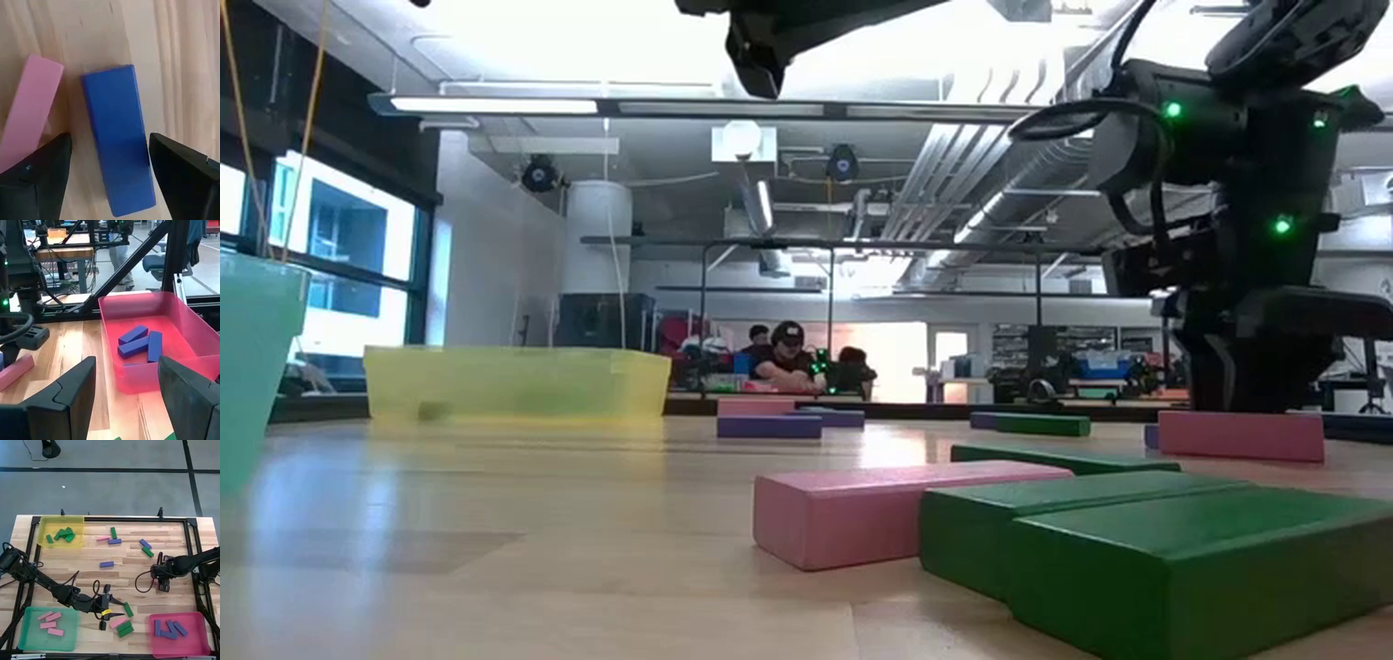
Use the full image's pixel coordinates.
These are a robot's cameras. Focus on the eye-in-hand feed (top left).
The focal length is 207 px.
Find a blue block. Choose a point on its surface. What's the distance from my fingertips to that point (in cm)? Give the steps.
Where the fingertips would meet: pixel (114, 140), depth ≈ 10.9 cm
Blue block: pixel (115, 118), depth ≈ 9.6 cm
Forward = object depth - fingertip depth = 9.6 - 10.9 = -1.3 cm
Right of the fingertips ≈ 0.0 cm
Down from the fingertips ≈ -1.2 cm
Straight-line distance = √(forward² + right² + down²) = √((-1.3)² + 0.0² + (-1.2)²) = 1.8 cm
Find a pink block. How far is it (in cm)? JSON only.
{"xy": [32, 112], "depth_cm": 8.8}
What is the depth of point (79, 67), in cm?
10.2
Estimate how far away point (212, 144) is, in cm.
12.4
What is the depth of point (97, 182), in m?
0.116
